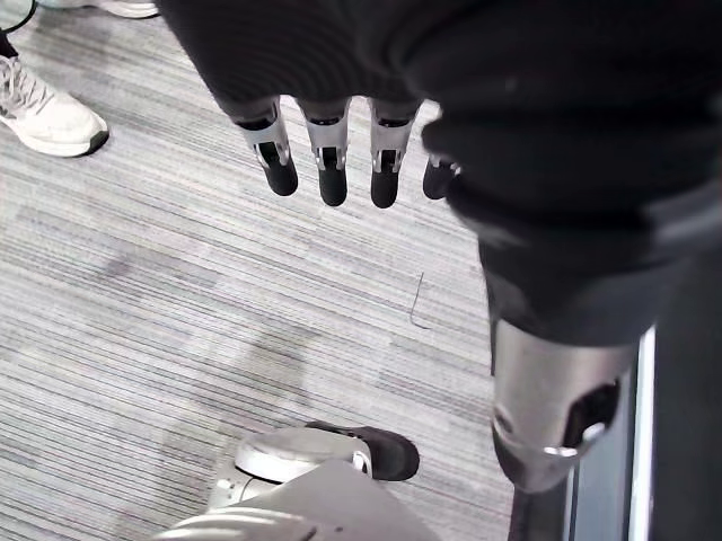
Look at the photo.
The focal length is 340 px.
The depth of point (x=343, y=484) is 26.4cm.
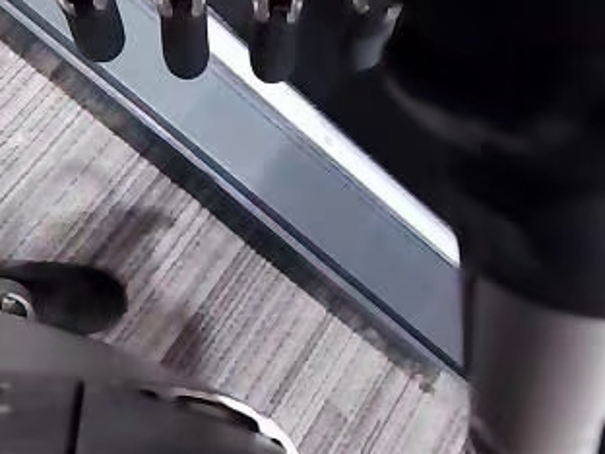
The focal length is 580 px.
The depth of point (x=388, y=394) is 63.0cm.
